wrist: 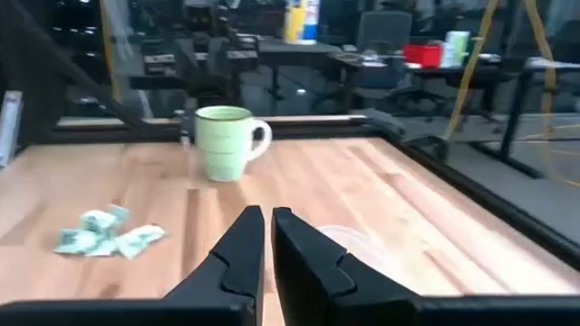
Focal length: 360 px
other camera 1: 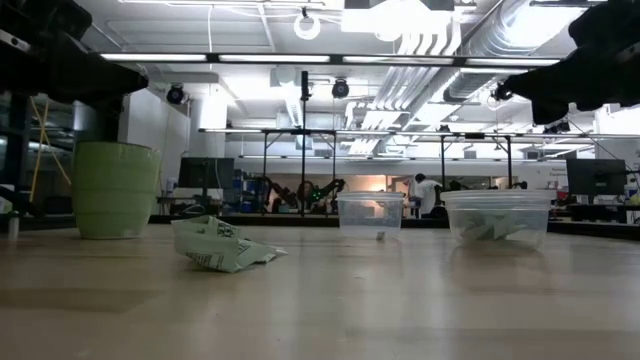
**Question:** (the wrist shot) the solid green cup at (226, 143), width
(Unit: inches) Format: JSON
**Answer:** {"result_in": 5.1}

